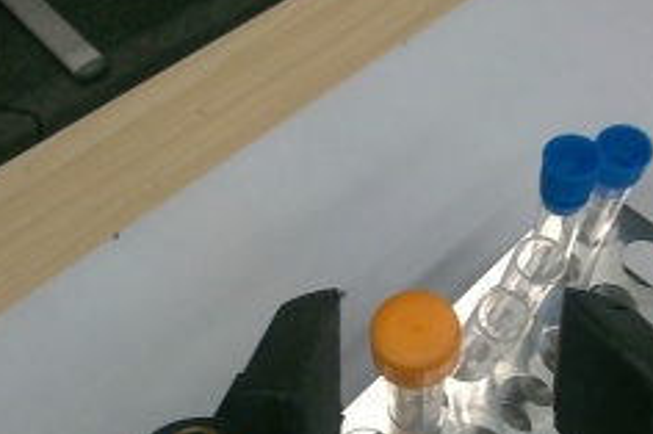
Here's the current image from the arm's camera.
Width of the orange cap at pixel x=413, y=322 please. Answer in metres.
0.020
What's the camera depth reading for the orange cap at pixel x=413, y=322 (metres)?
0.137
